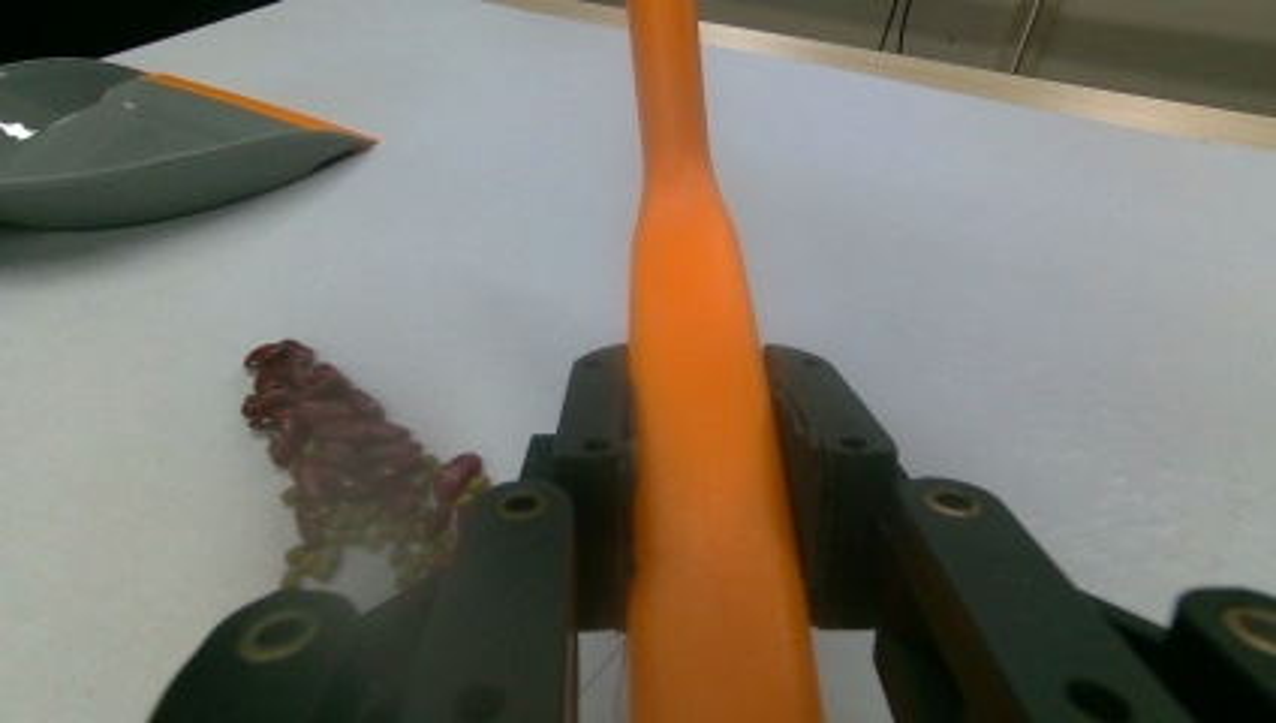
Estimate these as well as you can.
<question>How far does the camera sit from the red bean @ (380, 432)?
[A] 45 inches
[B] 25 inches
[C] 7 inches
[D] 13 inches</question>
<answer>C</answer>
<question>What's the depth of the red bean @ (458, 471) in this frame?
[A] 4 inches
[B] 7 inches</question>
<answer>B</answer>
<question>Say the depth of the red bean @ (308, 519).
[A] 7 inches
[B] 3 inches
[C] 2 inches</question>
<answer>A</answer>
